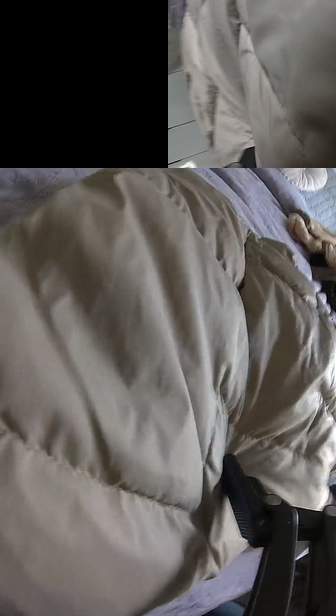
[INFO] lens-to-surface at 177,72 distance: 2.14 m.
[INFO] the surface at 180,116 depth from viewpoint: 1.95 m.
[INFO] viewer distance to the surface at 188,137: 1.89 m.
